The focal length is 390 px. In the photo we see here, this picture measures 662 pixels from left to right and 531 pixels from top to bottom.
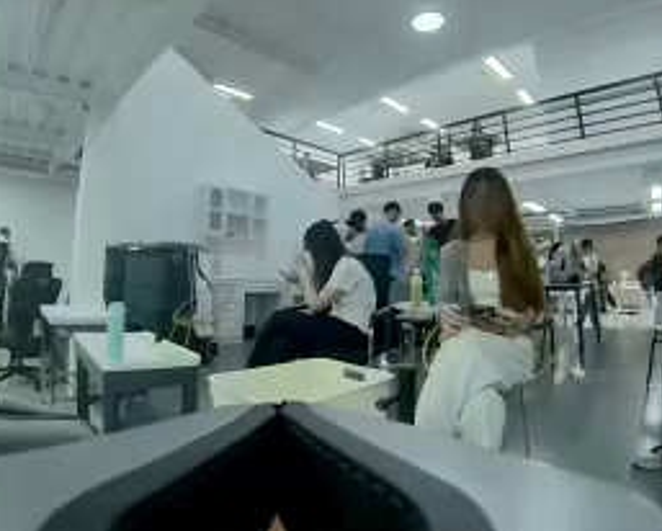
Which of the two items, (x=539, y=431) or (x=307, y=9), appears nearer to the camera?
(x=539, y=431)

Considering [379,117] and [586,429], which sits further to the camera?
[379,117]

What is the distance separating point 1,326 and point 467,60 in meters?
7.09

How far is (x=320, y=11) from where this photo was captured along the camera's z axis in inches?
213.33

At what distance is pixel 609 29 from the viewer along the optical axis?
4368mm

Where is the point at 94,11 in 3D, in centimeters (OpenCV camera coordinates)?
(-164.2, -176.5, 206.7)

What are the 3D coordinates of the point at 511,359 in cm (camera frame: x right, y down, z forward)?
(57.9, 30.8, 121.6)

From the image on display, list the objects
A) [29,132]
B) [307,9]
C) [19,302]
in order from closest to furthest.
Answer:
1. [19,302]
2. [29,132]
3. [307,9]

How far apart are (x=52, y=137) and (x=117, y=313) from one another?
451.1cm

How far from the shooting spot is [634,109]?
14.251 ft

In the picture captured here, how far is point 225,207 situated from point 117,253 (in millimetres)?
1643

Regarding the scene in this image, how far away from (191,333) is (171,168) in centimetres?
194.7

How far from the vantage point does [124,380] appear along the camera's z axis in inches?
52.39

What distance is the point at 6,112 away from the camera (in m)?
3.50

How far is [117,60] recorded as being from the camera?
8.207ft

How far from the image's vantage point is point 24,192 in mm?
4540

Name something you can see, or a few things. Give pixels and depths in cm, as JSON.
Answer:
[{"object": "basket", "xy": [302, 380], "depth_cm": 100.6}]

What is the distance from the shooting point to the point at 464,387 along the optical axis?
1.12 metres
